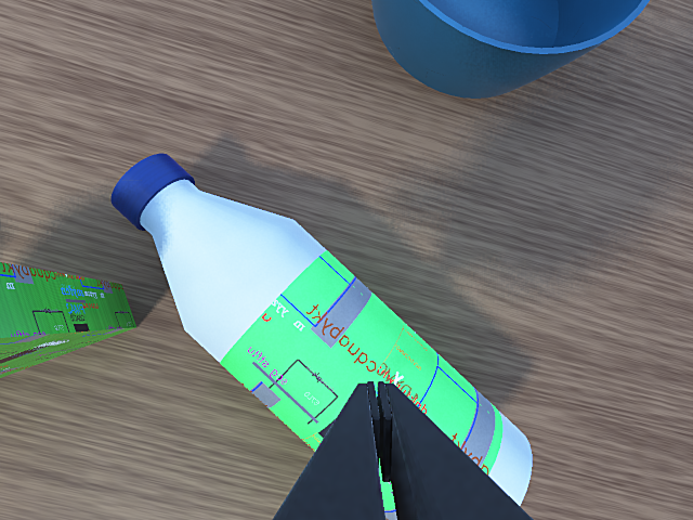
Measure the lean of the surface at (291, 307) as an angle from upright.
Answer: 82 deg.
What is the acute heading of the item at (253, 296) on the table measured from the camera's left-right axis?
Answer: 43 deg.
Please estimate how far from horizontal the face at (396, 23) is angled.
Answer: 77 deg.
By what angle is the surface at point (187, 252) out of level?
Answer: 32 deg.
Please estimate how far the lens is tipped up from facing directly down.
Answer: 10 deg.
